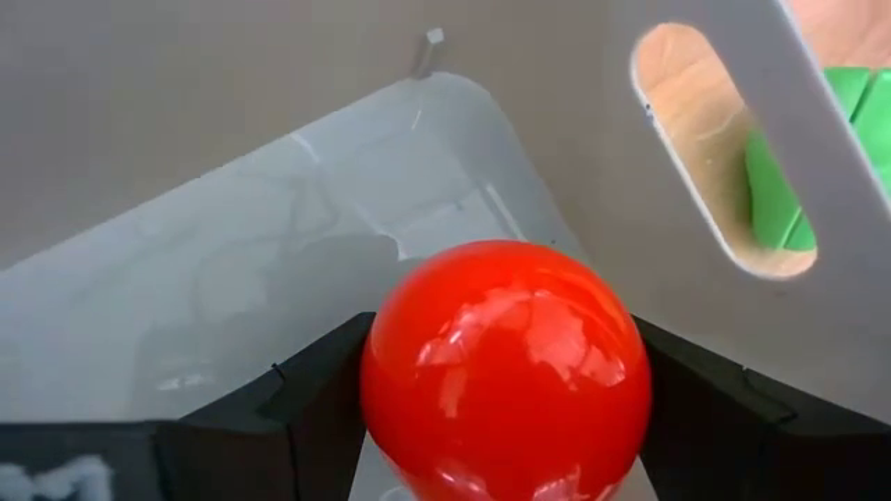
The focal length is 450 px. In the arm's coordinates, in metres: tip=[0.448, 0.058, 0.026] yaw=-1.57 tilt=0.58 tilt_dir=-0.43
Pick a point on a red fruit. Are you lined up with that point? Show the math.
Red fruit: at (506, 369)
Going straight down, the gripper lands at: (490, 329)
Error right in the image ≈ -0.012 m, after correcting for the viewing angle (in raw pixels, the point is right of the landing spot)
Error up in the image ≈ -0.005 m
Image right, in the arm's axes = (cos(yaw), sin(yaw)) = (cos(-1.57), sin(-1.57)) = (0.001, -1.000)
Image up, in the arm's axes = (-sin(yaw), cos(yaw)) = (1.000, 0.001)
Move = error right · image right + error up · image up = -0.012 · (0.001, -1.000) + (-0.005) · (1.000, 0.001) = (-0.005, 0.012) m
Target = tip + move = (0.448, 0.058) + (-0.005, 0.012) = (0.443, 0.070) m
Length of the move = √((-0.005)² + 0.012²) = 0.013 m
Lined up (within 0.02 m)? 0.013 < 0.02, so yes
